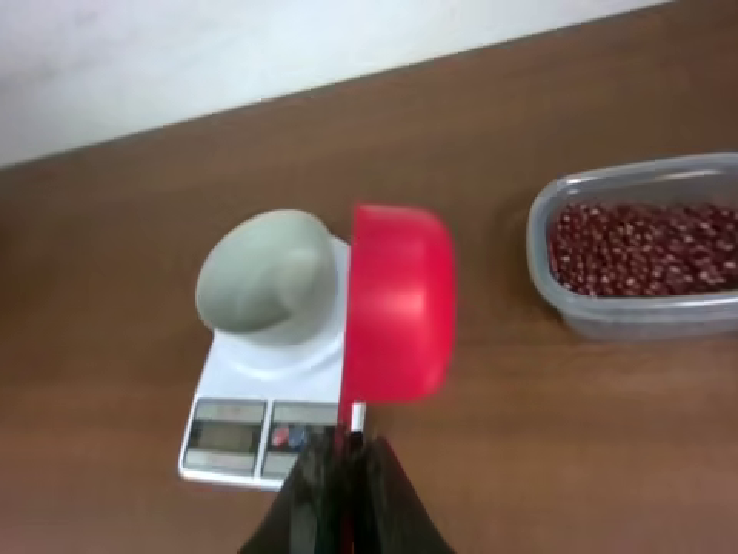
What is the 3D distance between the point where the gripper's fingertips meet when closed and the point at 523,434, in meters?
0.284

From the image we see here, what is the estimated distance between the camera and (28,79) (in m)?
0.712

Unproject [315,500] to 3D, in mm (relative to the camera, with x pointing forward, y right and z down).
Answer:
(66, -7, 30)

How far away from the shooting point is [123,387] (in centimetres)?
48.4

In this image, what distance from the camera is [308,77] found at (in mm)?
671

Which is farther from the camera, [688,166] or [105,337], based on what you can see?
[105,337]

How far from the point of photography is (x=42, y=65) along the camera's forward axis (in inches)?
27.19

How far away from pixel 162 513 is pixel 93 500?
77 millimetres

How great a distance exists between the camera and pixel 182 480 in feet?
1.333

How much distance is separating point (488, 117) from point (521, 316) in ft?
0.810

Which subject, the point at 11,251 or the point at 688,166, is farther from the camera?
the point at 11,251

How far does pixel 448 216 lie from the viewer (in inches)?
18.84

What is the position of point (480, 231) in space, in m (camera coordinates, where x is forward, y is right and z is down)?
(0.456, 0.101, -0.041)

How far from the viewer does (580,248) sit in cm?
34.9

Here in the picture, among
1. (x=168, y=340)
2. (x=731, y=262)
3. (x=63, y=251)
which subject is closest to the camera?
(x=731, y=262)

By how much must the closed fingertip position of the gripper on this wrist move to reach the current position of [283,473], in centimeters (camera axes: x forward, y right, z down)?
(27.2, -6.0, 11.0)

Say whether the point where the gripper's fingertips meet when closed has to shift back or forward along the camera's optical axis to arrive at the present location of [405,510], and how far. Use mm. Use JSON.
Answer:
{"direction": "back", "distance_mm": 31}

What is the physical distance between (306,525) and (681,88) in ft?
1.830

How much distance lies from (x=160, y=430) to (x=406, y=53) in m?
0.516

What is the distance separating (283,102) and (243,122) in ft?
0.205

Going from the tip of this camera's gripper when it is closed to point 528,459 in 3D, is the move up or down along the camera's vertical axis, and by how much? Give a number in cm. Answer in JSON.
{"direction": "down", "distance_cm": 8.7}

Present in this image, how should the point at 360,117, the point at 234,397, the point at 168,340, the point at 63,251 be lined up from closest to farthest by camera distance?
the point at 234,397 → the point at 168,340 → the point at 360,117 → the point at 63,251

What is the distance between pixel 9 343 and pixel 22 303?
0.061m

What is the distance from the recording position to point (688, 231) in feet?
1.135

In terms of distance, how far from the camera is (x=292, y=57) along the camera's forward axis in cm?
64.9

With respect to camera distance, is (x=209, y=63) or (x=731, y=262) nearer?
(x=731, y=262)

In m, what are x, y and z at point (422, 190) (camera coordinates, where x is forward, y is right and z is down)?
(0.509, 0.053, -0.088)
